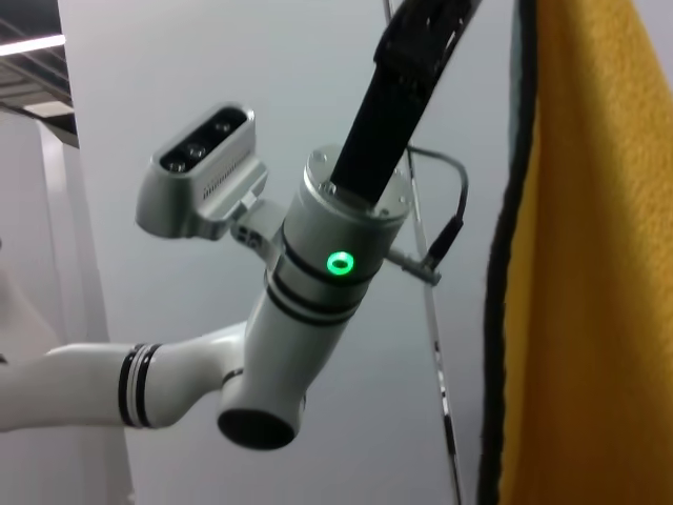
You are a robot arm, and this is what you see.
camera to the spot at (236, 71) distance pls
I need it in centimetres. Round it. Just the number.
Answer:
69
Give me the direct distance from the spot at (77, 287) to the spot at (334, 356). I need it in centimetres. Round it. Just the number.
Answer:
130
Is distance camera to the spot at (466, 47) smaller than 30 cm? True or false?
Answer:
False
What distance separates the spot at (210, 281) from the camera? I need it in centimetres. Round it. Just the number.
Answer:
69
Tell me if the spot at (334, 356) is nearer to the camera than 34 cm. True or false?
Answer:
False
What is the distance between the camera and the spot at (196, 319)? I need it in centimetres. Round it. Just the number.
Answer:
69
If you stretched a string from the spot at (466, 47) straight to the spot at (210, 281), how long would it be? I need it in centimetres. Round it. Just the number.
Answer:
37
